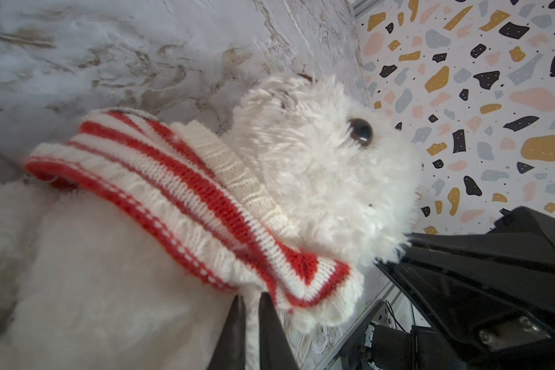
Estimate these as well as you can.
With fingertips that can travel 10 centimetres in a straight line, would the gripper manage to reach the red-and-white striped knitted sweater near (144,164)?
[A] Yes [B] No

A

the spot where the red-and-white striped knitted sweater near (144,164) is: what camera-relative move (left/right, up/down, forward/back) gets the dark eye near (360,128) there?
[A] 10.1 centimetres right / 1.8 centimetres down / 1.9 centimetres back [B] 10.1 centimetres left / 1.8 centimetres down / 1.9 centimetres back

B

